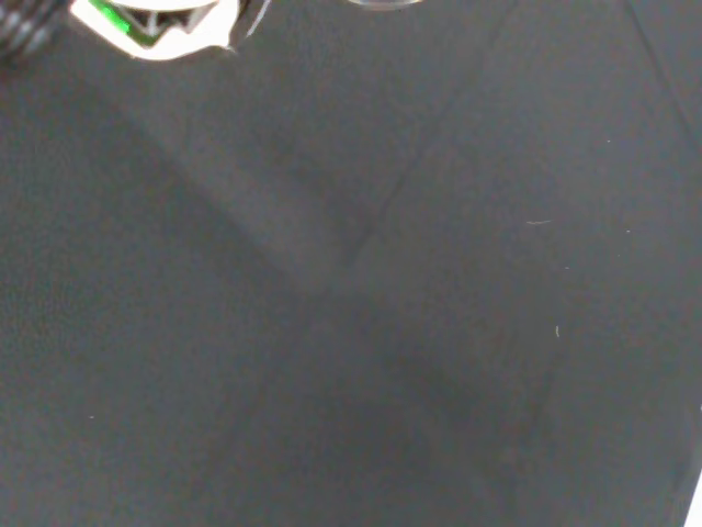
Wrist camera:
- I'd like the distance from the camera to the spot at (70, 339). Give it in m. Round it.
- 0.31 metres.
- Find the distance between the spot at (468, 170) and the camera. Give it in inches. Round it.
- 19 inches.
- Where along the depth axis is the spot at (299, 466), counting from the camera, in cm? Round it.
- 38 centimetres.
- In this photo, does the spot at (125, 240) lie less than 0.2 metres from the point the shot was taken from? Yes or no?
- No.
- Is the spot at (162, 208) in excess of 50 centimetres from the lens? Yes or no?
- No.
